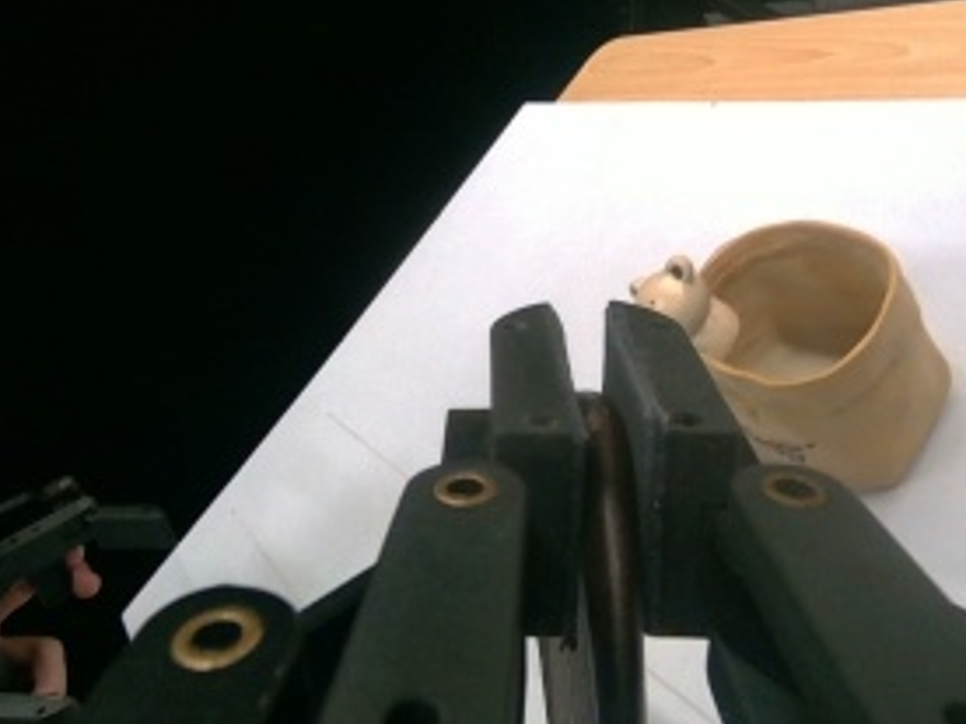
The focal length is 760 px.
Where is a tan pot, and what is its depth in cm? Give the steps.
Position in the image: (827, 271)
Opposite edges: (760, 229), (887, 483)
Span in the image = √((887 − 760)² + (483 − 229)²) = 284 px
True span ≈ 10.1 cm
Depth = focal length × true span ÷ span in the image = 760 × 10.1 ÷ 284 = 27.0 cm
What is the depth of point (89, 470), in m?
1.07
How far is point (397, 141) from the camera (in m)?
1.27
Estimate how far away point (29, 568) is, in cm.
35.8
